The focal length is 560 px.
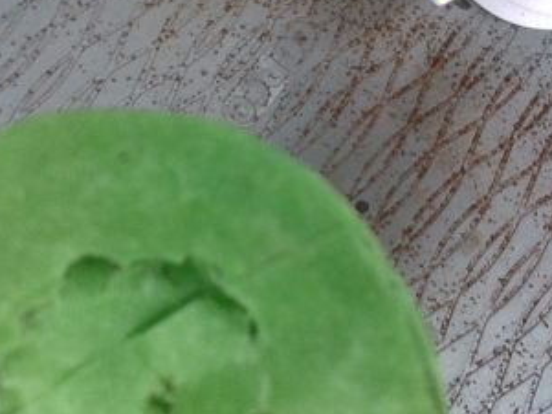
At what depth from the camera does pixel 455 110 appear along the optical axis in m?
0.159

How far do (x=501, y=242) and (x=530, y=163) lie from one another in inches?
0.95

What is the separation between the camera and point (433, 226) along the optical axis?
6.17 inches

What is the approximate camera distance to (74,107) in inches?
6.15

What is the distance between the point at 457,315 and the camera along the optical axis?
0.155 meters

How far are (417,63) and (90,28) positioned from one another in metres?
0.092

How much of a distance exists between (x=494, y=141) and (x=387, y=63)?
3.7cm

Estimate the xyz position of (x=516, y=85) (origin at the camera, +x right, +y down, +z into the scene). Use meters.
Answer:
(0.068, -0.035, 0.160)

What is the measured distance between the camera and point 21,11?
0.158 meters

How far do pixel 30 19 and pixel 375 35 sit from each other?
9.6 cm

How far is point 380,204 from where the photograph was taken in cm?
15.7

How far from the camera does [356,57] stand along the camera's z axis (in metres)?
0.160

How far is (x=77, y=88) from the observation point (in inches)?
6.17

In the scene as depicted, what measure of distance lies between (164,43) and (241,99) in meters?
0.027

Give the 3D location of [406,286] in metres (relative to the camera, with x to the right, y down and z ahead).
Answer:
(0.036, 0.022, 0.154)

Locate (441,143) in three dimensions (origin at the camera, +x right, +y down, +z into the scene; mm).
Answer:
(47, -18, 159)

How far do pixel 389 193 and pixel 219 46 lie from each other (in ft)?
0.208

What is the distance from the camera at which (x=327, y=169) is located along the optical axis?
157 millimetres
